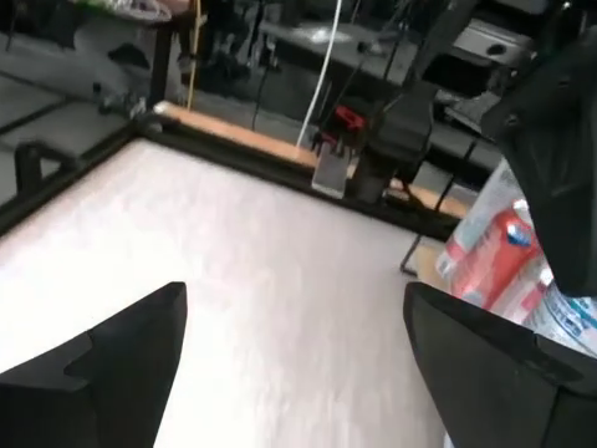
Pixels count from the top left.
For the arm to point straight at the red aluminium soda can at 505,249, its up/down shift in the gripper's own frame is 2.8 inches down.
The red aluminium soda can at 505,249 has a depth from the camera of 12.7 inches.
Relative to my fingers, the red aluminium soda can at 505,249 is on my right.
